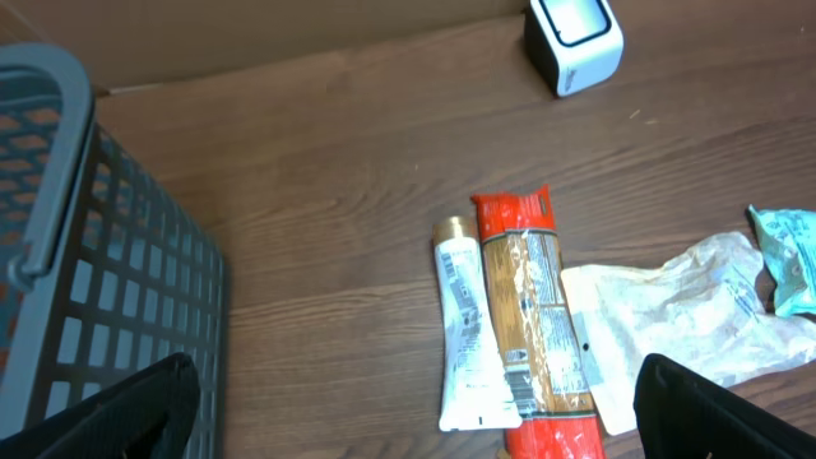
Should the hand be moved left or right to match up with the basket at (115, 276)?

left

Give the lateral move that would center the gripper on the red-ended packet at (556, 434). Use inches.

5.2 inches to the right

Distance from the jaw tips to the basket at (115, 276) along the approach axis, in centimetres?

~16.9 centimetres

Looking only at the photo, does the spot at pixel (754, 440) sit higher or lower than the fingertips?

lower

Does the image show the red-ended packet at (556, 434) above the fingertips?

no

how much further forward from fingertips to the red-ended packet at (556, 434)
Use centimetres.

~18.3 centimetres

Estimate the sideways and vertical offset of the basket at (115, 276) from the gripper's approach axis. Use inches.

8.0 inches to the left, then 3.2 inches down

